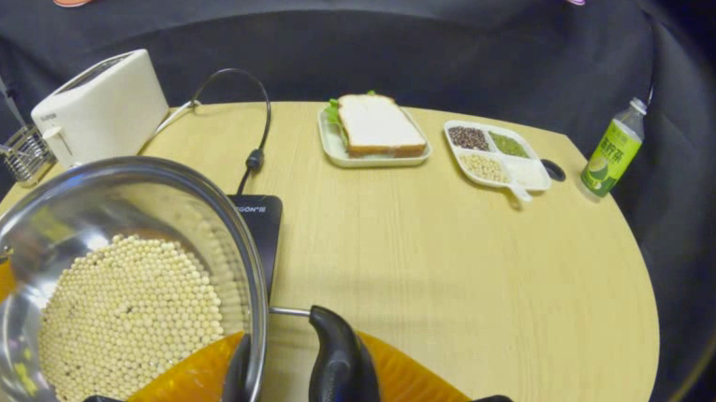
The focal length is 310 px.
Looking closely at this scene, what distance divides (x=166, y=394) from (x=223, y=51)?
0.652 metres

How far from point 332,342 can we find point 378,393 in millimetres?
35

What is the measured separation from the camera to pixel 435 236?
1.077 ft

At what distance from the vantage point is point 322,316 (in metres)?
0.121

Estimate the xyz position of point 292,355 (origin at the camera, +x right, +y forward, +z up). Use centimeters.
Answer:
(-4.8, 21.2, -14.4)

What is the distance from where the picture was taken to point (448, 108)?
660 mm

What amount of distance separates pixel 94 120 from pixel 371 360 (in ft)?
1.364

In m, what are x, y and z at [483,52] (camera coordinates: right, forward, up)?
(0.295, 0.550, 0.369)

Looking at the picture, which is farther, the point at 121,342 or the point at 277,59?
the point at 277,59

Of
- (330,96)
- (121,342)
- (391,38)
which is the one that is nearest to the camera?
(121,342)

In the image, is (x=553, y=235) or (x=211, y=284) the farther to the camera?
(x=553, y=235)

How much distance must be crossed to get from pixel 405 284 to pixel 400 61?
516 millimetres

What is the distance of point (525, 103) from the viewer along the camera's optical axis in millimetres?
641

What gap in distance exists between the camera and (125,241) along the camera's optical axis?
0.652 feet

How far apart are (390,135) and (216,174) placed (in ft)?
0.786

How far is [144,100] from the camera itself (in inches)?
14.86

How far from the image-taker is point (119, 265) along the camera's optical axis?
0.184m

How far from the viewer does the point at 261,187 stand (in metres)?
0.358

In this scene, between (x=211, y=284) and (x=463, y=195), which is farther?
(x=463, y=195)

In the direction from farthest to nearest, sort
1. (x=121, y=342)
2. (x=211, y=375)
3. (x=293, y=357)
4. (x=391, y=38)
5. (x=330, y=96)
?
(x=330, y=96) → (x=391, y=38) → (x=293, y=357) → (x=121, y=342) → (x=211, y=375)

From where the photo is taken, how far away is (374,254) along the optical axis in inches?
11.91

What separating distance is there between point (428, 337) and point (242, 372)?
19.4 cm

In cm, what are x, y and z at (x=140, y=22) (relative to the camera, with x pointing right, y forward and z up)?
(-41.6, 40.0, 45.1)
